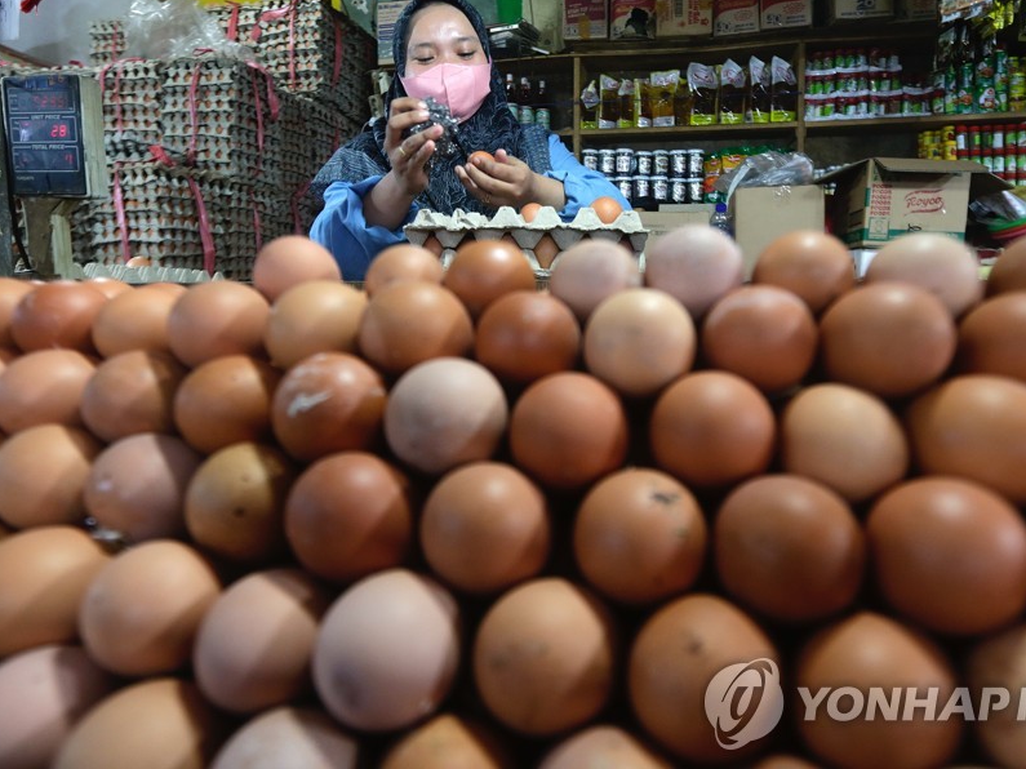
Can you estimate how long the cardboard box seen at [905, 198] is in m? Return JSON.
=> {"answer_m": 0.34}
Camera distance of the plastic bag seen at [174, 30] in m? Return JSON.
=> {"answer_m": 2.00}
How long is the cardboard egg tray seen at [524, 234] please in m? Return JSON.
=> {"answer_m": 0.30}
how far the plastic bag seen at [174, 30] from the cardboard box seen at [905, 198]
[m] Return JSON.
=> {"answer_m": 1.74}
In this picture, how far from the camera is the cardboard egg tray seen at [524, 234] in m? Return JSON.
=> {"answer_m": 0.96}
